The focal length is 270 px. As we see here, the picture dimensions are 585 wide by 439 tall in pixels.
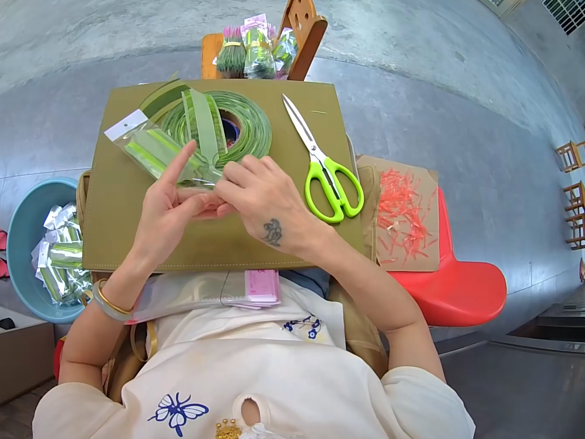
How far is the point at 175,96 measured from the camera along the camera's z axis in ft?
1.237

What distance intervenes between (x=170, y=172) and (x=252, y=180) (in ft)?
0.287

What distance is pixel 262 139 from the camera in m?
0.370

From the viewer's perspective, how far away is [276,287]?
0.348m

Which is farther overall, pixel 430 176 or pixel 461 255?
pixel 461 255

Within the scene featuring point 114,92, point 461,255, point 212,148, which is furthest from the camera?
point 461,255

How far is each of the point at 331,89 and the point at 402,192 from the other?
1.113 feet

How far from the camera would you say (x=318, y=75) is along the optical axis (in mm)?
1118

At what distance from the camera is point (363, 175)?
1.537 ft

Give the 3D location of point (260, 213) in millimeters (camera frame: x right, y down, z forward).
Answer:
(-30, -6, 255)

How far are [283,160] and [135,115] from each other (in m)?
0.251

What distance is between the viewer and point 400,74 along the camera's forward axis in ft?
4.050

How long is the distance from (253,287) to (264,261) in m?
0.051

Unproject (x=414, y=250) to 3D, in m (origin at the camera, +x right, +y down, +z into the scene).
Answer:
(0.331, 0.081, 0.665)

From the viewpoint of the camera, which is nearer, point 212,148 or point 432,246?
point 212,148

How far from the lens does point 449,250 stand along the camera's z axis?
2.272 ft

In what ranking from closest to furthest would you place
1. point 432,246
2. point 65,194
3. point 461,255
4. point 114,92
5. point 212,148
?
1. point 212,148
2. point 114,92
3. point 65,194
4. point 432,246
5. point 461,255

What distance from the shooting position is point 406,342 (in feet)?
0.930

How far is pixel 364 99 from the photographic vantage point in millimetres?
1103

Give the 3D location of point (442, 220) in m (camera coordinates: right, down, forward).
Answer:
(0.445, 0.001, 0.699)

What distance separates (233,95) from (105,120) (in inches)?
9.54

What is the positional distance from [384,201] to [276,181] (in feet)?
1.506
